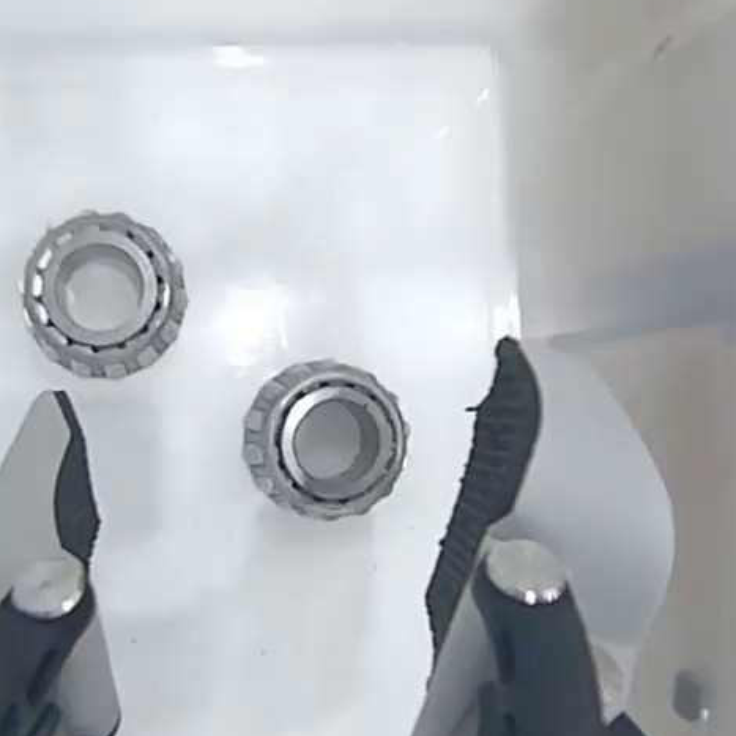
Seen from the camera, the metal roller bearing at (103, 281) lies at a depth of 6.9 inches.
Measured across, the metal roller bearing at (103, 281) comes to 1.4 inches.
